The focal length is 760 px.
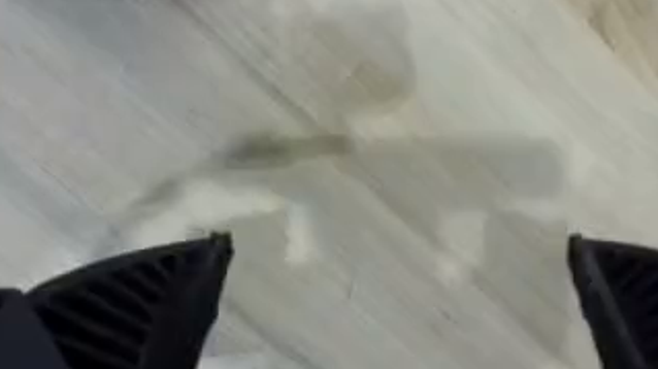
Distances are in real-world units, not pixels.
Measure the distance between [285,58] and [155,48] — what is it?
0.06m

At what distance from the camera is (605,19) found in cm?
37.6

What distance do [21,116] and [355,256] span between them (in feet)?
0.55

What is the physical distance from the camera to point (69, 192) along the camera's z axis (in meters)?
0.36

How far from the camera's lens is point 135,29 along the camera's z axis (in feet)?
1.17

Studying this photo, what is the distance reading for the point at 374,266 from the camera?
0.38 m

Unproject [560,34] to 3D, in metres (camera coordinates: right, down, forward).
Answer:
(0.117, -0.077, 0.375)

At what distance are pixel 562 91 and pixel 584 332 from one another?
0.13 m

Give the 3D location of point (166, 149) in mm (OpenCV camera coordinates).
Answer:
(-76, -16, 362)

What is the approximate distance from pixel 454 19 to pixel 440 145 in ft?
0.20

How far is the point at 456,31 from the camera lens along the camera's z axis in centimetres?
36.9

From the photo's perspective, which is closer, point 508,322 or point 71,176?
point 71,176

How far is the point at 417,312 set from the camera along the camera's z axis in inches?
15.00

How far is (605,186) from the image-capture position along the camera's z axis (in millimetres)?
384

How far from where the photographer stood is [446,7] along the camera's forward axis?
0.37 metres

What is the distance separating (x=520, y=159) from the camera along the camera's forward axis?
37.9 centimetres

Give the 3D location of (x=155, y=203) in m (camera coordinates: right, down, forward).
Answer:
(-0.081, 0.009, 0.364)

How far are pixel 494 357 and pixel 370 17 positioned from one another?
185mm
